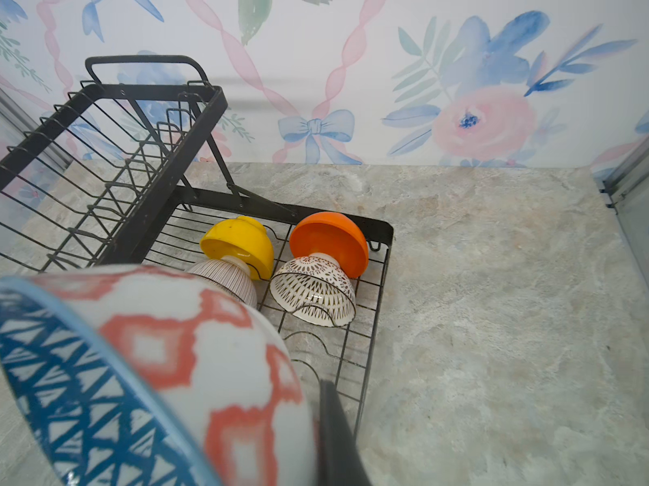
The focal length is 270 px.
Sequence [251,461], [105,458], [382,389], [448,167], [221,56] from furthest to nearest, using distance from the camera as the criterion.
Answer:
[448,167] > [221,56] > [382,389] > [105,458] > [251,461]

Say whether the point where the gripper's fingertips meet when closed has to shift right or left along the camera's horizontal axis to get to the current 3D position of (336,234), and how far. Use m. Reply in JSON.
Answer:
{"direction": "right", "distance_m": 0.023}

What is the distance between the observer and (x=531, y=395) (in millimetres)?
339

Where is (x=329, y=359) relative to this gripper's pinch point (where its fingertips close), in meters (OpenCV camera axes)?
(0.015, 0.097, 0.276)

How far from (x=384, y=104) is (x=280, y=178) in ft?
0.750

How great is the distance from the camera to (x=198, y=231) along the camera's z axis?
1.624 ft

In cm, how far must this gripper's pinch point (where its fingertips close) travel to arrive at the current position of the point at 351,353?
29.5

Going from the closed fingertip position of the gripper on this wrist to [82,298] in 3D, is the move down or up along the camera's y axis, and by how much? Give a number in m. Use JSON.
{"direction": "up", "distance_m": 0.041}

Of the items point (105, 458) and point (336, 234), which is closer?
point (105, 458)

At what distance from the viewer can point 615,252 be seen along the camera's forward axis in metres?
0.421

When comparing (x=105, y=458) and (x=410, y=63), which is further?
(x=410, y=63)

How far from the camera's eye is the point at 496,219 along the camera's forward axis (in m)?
0.462

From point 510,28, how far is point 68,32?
0.669 meters

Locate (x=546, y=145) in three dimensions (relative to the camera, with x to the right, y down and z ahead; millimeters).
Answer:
(355, -148, 477)

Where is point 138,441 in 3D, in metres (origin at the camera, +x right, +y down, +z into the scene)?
(-0.081, 0.081, 0.110)

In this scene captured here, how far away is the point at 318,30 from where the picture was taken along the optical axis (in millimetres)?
383

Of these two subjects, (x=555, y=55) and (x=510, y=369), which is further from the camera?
(x=555, y=55)

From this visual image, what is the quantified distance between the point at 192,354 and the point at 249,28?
0.472 m

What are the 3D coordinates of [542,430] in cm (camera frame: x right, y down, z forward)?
(23.7, 19.3, 32.3)

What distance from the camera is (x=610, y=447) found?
314 millimetres

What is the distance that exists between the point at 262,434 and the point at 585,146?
617 millimetres

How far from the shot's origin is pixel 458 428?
0.326 m

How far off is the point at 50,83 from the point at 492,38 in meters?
0.782

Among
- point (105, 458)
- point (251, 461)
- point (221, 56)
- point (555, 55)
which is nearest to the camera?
point (251, 461)

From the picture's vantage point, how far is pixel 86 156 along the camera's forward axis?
0.652 m

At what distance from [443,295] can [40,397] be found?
16.40 inches

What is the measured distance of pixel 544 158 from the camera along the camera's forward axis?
497 millimetres
